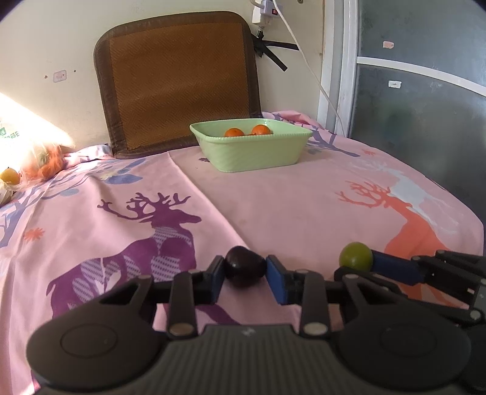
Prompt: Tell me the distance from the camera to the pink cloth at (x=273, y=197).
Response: 25.8 cm

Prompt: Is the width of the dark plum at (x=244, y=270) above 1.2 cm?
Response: yes

